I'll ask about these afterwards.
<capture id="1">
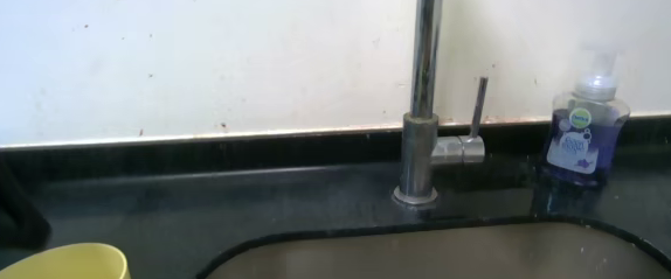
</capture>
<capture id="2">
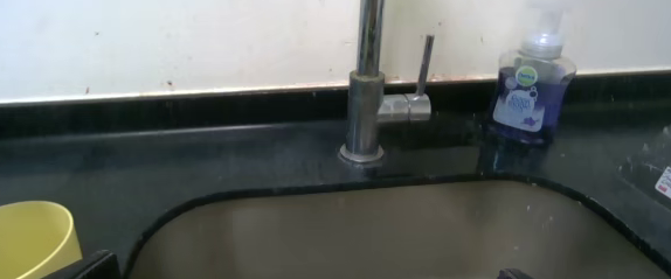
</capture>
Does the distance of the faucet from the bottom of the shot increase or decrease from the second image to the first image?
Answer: Decrease.
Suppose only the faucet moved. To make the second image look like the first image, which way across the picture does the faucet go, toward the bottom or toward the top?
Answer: Toward the bottom.
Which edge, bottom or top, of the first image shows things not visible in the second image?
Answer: Top.
